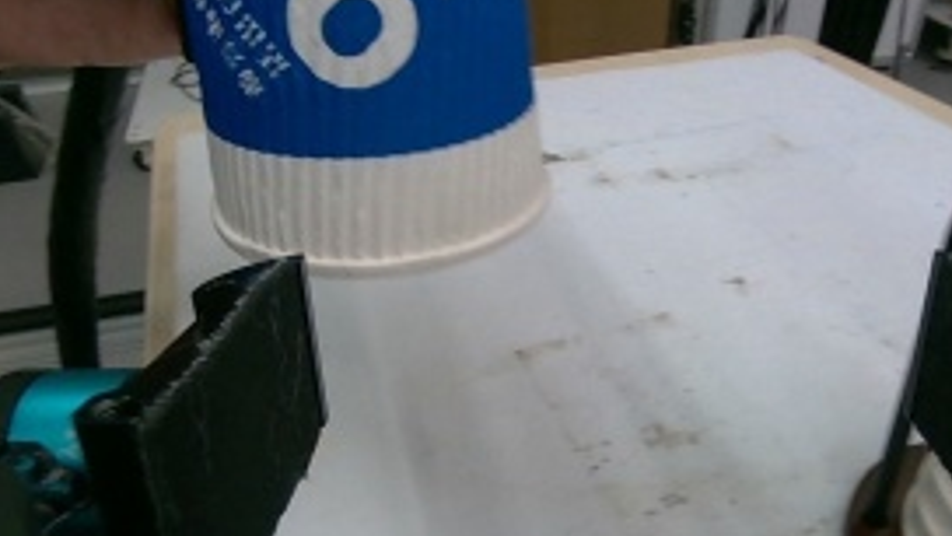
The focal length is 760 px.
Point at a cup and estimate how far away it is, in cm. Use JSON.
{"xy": [358, 33], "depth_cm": 13.1}
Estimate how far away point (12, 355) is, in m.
1.499
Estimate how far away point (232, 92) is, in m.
0.138
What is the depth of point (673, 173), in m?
0.467
